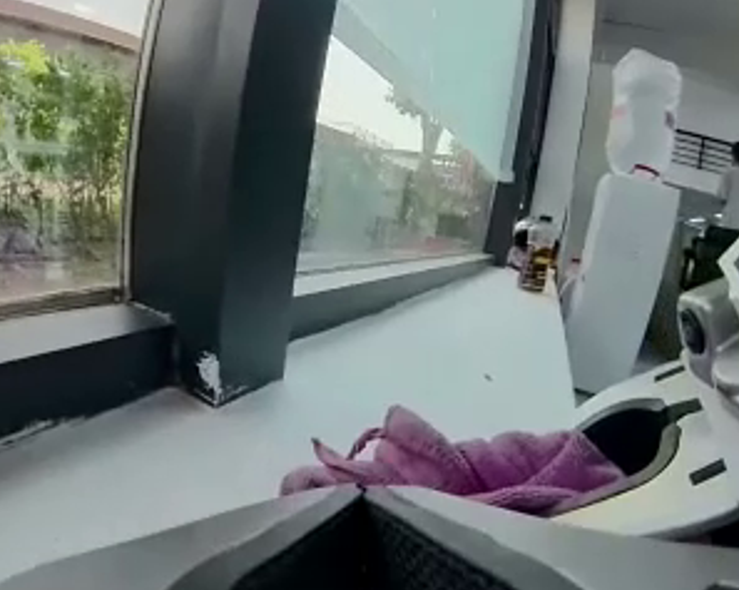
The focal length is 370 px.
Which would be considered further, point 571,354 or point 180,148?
point 571,354

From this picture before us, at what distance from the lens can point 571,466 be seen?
125mm

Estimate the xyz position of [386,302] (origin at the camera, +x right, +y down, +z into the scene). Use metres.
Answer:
(0.028, 0.012, 0.592)

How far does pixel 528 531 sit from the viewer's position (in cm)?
6.9

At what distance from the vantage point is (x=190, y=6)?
0.684 feet

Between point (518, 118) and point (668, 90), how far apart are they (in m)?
0.63

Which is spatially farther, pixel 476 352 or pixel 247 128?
pixel 476 352

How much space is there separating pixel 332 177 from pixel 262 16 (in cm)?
33.3

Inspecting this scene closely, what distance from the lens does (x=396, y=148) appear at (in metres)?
0.67

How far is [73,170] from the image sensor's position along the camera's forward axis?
22.6 centimetres

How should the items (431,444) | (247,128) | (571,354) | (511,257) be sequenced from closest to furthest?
(431,444) < (247,128) < (571,354) < (511,257)

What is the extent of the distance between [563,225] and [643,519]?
2.54m

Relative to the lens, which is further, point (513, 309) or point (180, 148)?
point (513, 309)

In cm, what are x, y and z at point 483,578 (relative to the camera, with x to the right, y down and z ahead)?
(2.2, 5.3, 5.9)

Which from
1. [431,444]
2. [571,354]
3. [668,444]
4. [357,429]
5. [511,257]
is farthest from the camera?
[511,257]

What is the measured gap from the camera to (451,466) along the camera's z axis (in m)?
0.14

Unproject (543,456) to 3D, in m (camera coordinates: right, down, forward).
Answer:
(0.069, 0.064, 0.135)

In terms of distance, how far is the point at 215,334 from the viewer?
22.8 cm

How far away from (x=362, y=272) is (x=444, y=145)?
51.4 cm

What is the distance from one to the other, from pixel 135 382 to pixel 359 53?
19.98 inches

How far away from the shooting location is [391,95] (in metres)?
0.61

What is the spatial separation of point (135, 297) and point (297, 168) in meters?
0.16

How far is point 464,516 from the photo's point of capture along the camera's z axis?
3.12 inches
